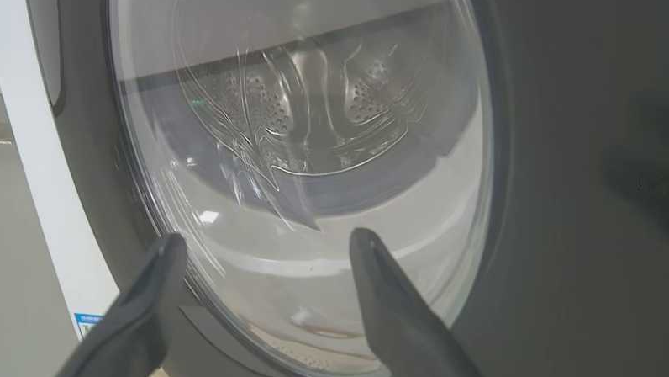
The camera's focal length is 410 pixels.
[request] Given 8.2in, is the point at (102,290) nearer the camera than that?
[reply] No.
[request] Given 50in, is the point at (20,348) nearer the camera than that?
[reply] Yes.
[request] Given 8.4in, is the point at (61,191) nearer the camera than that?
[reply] No.
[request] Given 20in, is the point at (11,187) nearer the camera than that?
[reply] No.
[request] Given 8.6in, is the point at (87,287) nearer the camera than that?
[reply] No.
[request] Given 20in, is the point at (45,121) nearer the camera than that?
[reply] Yes.
